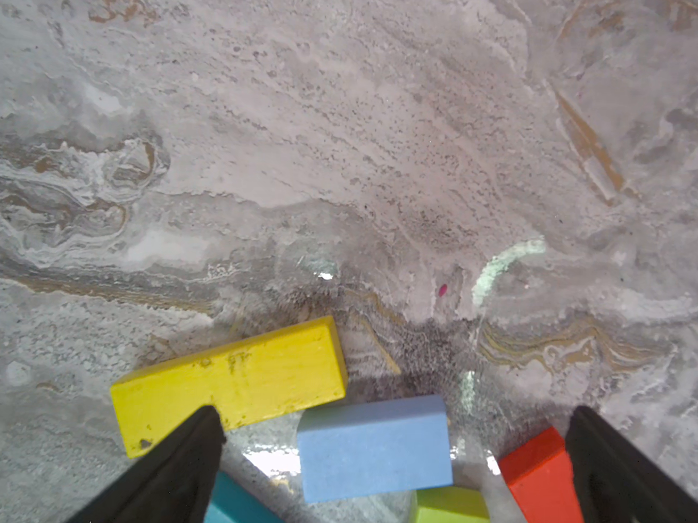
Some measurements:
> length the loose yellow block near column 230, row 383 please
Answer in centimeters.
Maybe 9 cm.
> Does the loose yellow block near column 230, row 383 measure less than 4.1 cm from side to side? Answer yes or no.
Yes.
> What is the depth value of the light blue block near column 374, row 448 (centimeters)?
Roughly 14 cm from the viewpoint.
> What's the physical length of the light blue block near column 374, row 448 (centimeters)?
Somewhere around 6 cm.
